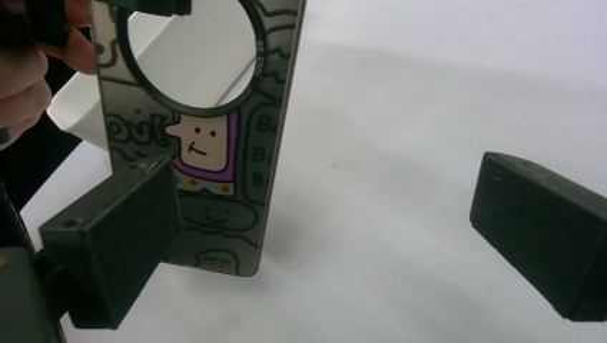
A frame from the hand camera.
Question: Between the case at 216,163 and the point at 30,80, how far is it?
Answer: Around 4.2 in

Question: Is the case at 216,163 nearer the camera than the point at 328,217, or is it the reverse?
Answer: The case at 216,163

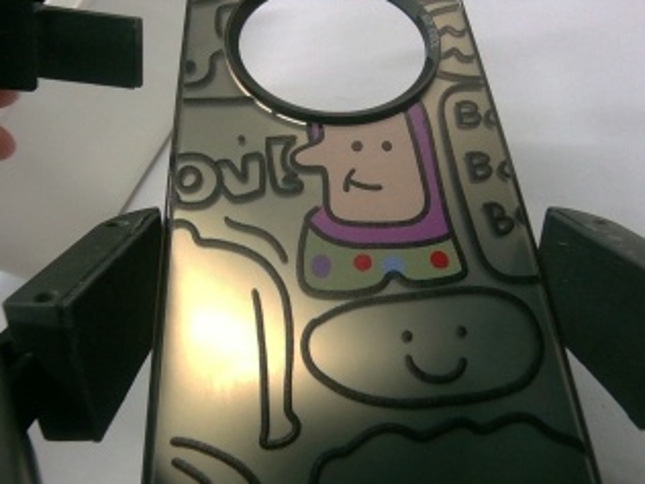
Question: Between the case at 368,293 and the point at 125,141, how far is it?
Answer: Around 10.5 in

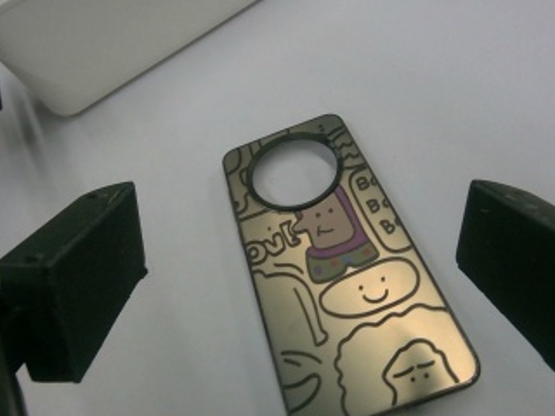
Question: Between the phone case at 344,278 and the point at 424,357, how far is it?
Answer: Around 1.8 in

